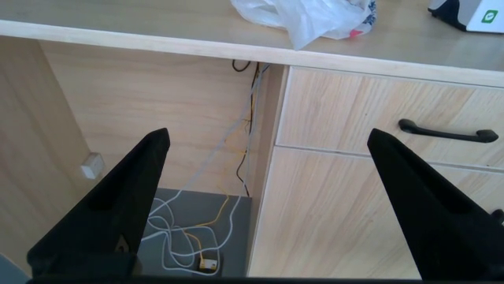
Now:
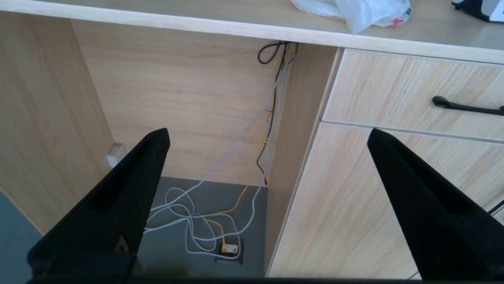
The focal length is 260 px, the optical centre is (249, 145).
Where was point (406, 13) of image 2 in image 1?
[367, 23]
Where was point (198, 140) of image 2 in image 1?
[176, 150]
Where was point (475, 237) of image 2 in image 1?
on the gripper
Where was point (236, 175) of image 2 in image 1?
[218, 185]
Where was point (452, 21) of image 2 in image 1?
[427, 31]
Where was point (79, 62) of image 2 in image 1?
[44, 70]
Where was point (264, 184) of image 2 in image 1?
[247, 195]
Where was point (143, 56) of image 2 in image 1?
[112, 63]
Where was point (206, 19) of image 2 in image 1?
[123, 32]
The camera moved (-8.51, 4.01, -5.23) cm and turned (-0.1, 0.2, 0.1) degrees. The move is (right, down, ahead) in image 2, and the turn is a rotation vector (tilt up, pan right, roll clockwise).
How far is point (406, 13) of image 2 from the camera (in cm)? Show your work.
Match in image 1: (367, 23)
Lens distortion: small
Corrected for the turn = (367, 23) rotated by (0.1, -0.2, -0.1) degrees = (366, 22)
Parallax in x = 366 − 406 = -40 px
Pixels from centre = 366 − 249 = 117 px
Depth = (focal length × move right − pixels from centre × move ahead) ÷ parallax = (260 × (-8.51) − 117 × (-5.23)) ÷ (-40) = (-2212.6 − (-611.91)) ÷ (-40) = -1600.69 ÷ (-40) = 40.0 cm
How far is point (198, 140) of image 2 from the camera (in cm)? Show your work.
Match in image 1: (176, 150)
Lens distortion: small
Corrected for the turn = (176, 150) rotated by (0.1, -0.2, -0.1) degrees = (175, 150)
Parallax in x = 175 − 198 = -23 px
Pixels from centre = 175 − 249 = -74 px
Depth = (focal length × move right − pixels from centre × move ahead) ÷ parallax = (260 × (-8.51) − (-74) × (-5.23)) ÷ (-23) = (-2212.6 − 387.02) ÷ (-23) = -2599.62 ÷ (-23) = 113.0 cm
